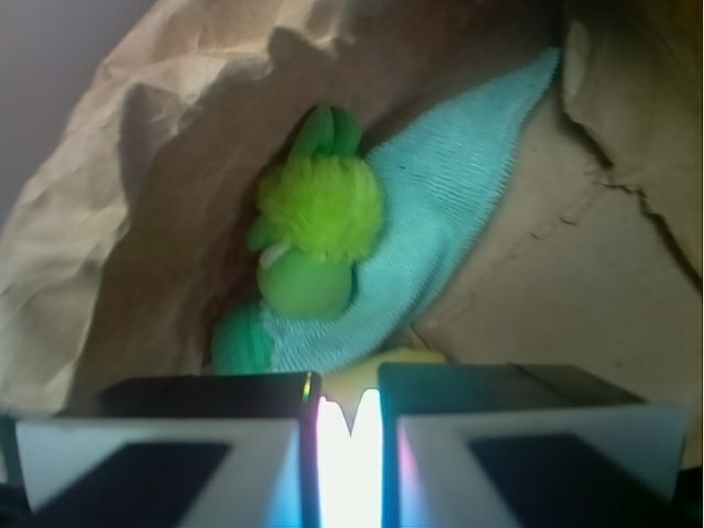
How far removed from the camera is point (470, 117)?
0.135 m

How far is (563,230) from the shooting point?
0.138 metres

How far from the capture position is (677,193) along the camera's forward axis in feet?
0.408

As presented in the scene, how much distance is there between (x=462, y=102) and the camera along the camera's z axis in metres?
0.135

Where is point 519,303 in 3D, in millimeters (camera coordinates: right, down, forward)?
(74, 14, 143)

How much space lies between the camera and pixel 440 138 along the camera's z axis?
13.5cm

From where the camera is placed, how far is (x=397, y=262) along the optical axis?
131 millimetres

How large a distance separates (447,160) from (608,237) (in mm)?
70

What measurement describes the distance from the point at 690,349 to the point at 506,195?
0.093 meters

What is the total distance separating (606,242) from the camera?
0.134m

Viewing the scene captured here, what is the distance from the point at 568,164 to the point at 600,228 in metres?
0.028

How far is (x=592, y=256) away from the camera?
13.5 centimetres

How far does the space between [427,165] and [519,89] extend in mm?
47

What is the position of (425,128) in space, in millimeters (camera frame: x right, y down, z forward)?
(35, -54, 137)

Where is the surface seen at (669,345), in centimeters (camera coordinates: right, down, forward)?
(12.9, 3.0, 12.8)

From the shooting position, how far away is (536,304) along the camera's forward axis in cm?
14.1

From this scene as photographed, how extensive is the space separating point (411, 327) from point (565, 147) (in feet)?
0.304

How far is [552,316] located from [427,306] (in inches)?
1.93
